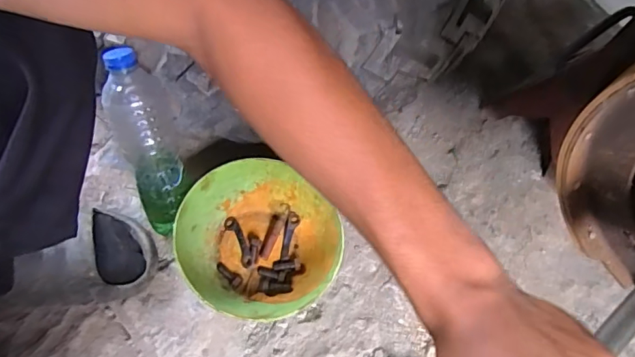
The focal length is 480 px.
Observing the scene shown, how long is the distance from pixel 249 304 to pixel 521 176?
1.372ft

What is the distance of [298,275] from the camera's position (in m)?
0.617

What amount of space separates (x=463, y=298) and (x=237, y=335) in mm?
389

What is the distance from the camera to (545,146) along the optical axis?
70.0cm

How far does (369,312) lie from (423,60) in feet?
1.054

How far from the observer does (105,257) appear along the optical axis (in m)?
0.561

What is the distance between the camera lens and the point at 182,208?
1.839 feet

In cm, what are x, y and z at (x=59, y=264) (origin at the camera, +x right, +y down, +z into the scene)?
(-28.4, 9.4, 53.0)

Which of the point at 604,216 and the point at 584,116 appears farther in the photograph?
the point at 604,216

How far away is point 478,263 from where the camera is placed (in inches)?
10.67

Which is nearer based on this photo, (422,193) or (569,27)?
(422,193)

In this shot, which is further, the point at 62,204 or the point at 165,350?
the point at 165,350

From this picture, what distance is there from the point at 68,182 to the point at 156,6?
0.221m

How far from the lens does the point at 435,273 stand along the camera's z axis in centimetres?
26.6

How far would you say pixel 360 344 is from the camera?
58.9cm

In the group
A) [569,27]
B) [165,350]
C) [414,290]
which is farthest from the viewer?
[569,27]

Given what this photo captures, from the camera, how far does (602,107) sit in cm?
27.9

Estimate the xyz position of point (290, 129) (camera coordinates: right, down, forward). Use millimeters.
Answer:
(-16, -30, 292)

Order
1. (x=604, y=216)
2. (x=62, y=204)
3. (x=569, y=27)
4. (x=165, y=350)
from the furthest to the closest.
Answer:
1. (x=569, y=27)
2. (x=165, y=350)
3. (x=62, y=204)
4. (x=604, y=216)

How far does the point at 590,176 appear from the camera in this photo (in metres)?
0.333

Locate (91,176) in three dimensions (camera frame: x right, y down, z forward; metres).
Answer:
(-0.304, -0.003, 0.649)

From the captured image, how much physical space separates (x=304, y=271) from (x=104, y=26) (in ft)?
1.399

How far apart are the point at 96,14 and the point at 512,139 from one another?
0.618 metres
